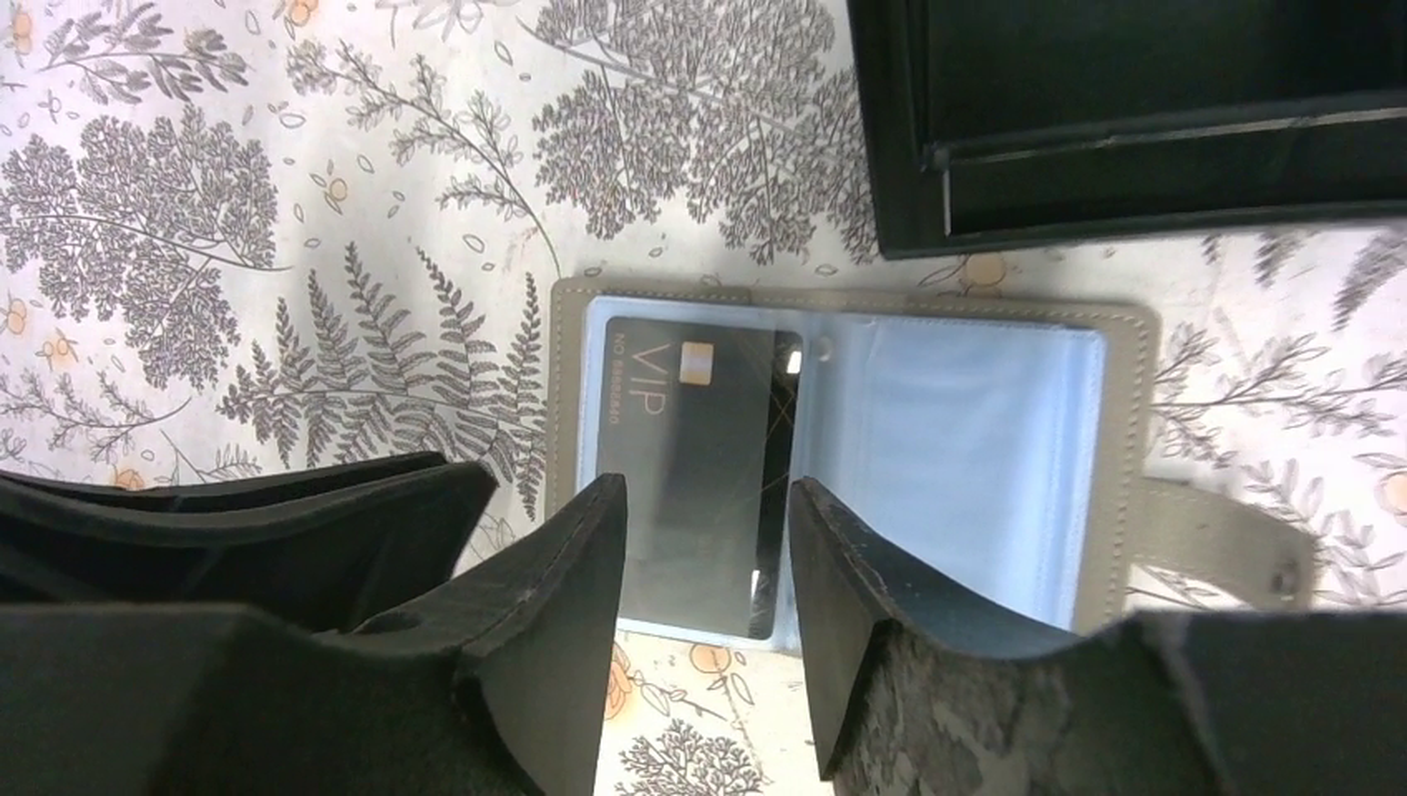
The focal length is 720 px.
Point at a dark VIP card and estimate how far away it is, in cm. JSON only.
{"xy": [701, 382], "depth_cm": 19.3}
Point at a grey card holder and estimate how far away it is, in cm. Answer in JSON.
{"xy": [954, 407], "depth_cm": 17.6}
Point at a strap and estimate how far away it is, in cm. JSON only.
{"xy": [1213, 539], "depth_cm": 17.2}
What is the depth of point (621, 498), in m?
0.14
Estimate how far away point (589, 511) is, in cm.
11.9
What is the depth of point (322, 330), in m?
0.25
